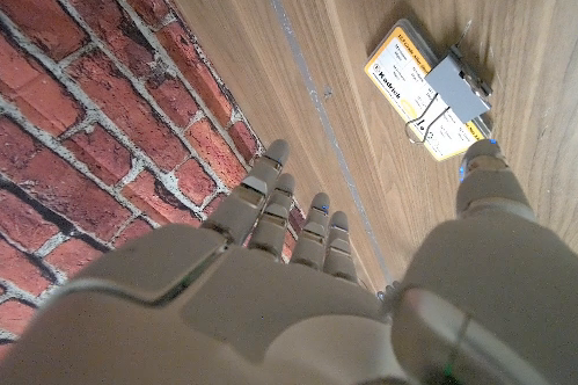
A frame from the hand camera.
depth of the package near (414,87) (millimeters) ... 245
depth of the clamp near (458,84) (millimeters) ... 204
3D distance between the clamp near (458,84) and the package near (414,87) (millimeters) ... 48
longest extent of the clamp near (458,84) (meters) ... 0.05
